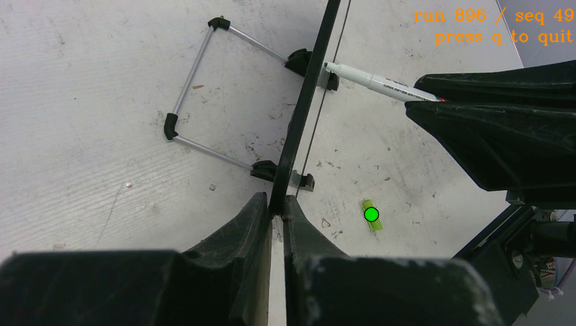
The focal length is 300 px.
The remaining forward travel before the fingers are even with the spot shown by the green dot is 4.5 inches.
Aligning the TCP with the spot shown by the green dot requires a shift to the right.
